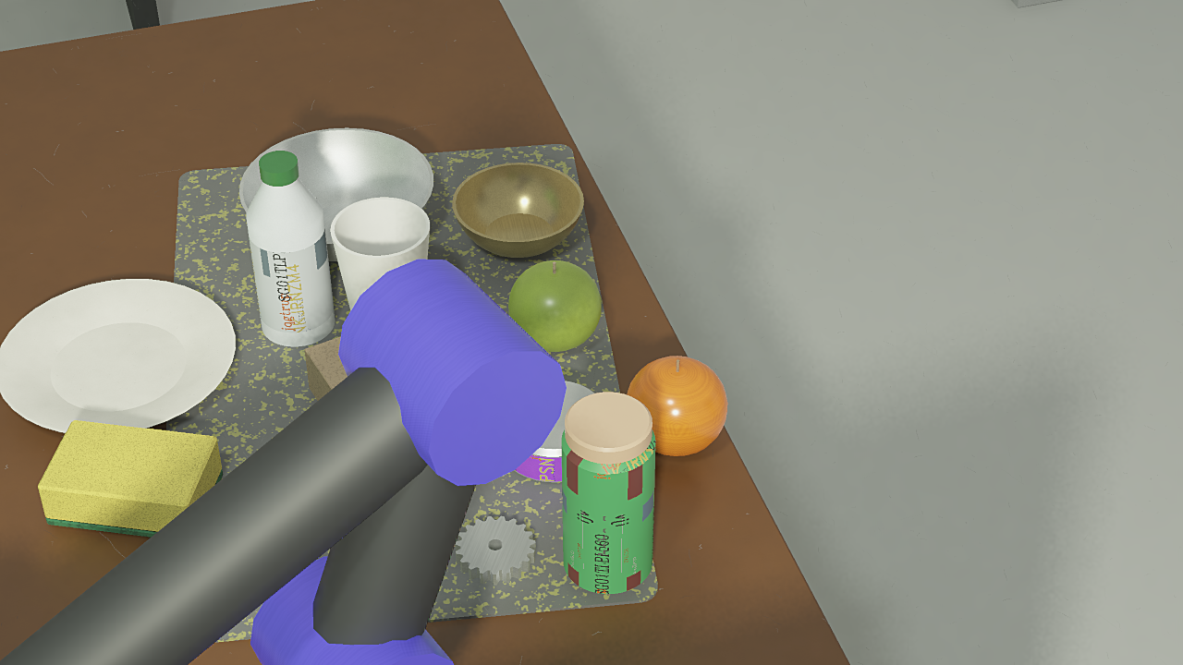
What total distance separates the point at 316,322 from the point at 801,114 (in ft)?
5.514

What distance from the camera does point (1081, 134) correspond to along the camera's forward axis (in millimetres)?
3175

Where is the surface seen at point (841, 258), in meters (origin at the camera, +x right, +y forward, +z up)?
(0.359, 2.944, 0.107)

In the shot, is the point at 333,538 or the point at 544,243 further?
the point at 544,243

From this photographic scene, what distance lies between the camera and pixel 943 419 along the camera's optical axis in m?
2.687

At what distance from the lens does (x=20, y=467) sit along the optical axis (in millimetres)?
1570

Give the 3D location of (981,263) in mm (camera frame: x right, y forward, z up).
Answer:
(557, 2934, 98)

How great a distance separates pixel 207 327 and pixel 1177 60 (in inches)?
83.94

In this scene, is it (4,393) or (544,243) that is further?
(544,243)

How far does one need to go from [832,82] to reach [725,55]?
0.184 m

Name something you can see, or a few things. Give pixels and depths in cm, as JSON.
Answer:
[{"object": "bowl", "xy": [518, 208], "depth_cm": 180.1}, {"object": "bottle", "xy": [289, 255], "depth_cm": 161.1}]

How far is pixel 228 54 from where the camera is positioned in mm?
2007

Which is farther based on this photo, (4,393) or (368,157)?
(368,157)

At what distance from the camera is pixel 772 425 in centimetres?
268.0

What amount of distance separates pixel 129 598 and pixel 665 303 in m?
1.824

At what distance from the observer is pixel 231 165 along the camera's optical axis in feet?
6.123

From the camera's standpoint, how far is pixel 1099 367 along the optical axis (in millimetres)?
2765

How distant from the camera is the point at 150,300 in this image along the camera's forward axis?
1.699m
